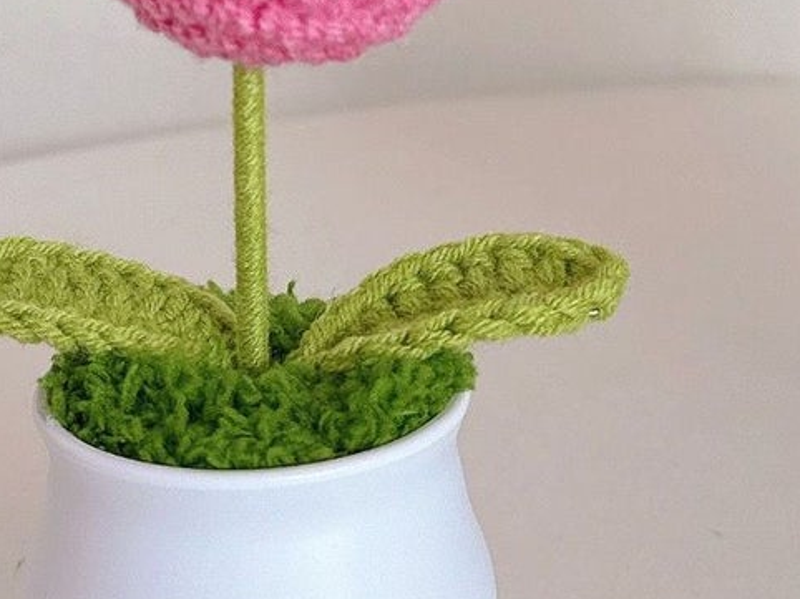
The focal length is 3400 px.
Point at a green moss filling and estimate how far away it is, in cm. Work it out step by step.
Pixel: (249, 404)
Edges: (43, 404), (465, 389)
Size in the image = √((465 - 43)² + (404 - 389)²) = 422 px
Physical size ≈ 5.1 cm
Depth = focal length × physical size / size in the image = 3400 × 5.1 / 422 = 41.1 cm
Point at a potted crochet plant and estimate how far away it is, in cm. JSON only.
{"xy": [248, 399], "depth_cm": 41.4}
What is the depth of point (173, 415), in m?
0.411
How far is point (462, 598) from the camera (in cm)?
41.9
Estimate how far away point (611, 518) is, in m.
0.478
